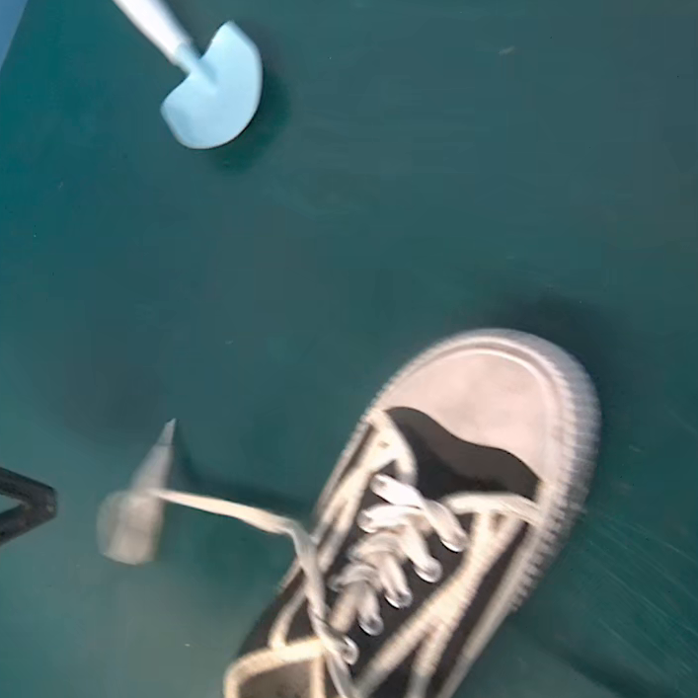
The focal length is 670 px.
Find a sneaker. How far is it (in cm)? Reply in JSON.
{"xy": [447, 505], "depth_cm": 26.2}
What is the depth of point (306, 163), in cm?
39.7
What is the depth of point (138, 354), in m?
0.446
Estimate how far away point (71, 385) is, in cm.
47.8
